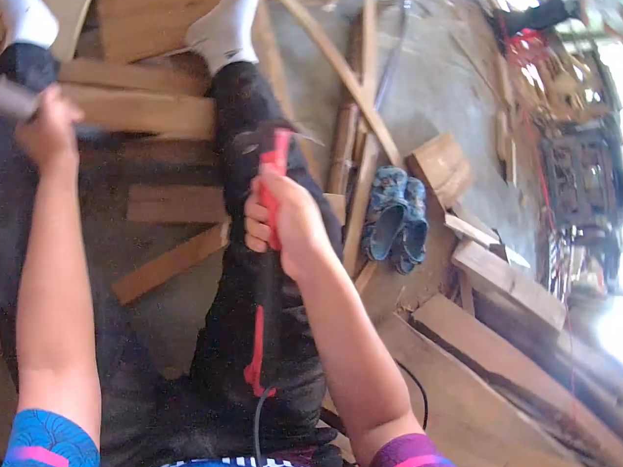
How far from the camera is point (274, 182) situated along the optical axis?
319 mm

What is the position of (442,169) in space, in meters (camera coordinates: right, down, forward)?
(0.439, -0.212, 0.924)

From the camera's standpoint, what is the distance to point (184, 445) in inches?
10.72

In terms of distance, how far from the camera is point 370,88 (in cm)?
81.1

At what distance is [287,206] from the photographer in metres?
0.31

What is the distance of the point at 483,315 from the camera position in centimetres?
90.6

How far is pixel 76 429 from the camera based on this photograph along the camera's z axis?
15.4 cm

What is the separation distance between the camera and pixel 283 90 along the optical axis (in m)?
0.61

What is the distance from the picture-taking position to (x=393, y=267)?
2.873 ft

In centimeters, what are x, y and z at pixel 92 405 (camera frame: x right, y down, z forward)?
(-21.1, 17.4, 20.6)

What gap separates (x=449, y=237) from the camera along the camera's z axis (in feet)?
3.49

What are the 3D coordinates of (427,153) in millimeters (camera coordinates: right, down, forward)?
(383, -258, 909)
